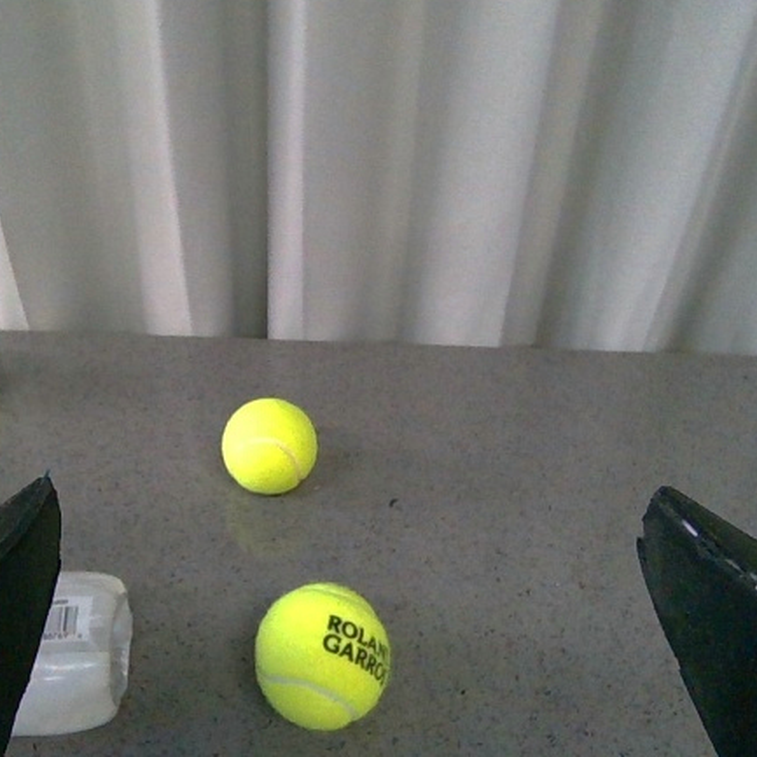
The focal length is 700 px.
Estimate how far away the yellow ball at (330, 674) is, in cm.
32.3
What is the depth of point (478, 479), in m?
0.519
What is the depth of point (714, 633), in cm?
8.4
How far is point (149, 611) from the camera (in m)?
0.415
